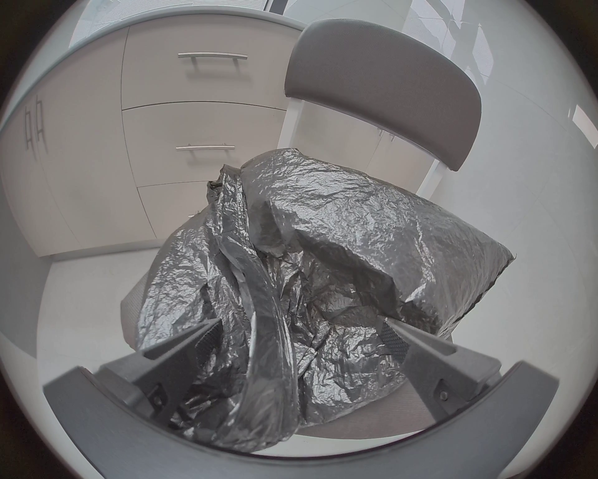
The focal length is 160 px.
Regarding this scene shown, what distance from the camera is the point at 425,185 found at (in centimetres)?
30.6

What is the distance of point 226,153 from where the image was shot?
0.392m

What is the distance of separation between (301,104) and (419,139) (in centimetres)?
24.1

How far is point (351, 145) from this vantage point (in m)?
0.521

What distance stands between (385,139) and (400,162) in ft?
0.661

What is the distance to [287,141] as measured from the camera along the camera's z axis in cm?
31.3

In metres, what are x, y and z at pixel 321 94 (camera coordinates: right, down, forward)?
(0.041, -0.266, 0.231)

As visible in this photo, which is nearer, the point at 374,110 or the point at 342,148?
the point at 374,110

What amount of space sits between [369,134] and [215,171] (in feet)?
1.800

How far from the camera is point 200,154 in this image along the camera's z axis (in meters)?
0.363

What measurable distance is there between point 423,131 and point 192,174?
1.856 ft

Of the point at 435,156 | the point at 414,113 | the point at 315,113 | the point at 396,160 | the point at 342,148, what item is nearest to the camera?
the point at 414,113

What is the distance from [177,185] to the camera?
1.285ft

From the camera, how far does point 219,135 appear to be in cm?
34.9

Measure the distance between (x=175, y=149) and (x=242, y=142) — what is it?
7.22 inches

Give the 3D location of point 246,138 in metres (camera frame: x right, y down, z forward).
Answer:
(-0.145, -0.276, 0.385)

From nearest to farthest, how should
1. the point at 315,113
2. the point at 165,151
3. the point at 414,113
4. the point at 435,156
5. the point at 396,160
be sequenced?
the point at 414,113, the point at 435,156, the point at 165,151, the point at 315,113, the point at 396,160

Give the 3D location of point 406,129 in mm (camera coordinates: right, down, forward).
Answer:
(197, -201, 225)

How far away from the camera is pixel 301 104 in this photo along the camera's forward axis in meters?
0.268

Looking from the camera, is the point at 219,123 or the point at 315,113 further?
the point at 315,113

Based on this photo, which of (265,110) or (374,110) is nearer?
(374,110)

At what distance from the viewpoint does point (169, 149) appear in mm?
312

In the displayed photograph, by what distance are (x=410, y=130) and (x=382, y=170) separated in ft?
1.636
